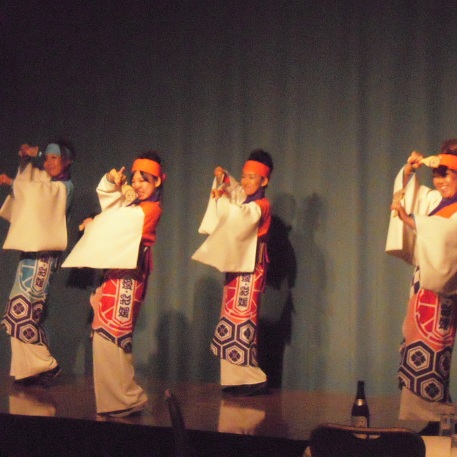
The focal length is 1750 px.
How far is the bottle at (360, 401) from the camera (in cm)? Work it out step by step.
Opposite edges: (360, 380), (360, 427)
Physical size ≈ 20.0 cm
Apparent size = 427 - 380 = 47 px
Distance from the camera = focal length * physical size / apparent size = 1750 * 20.0 / 47 = 744.7 cm
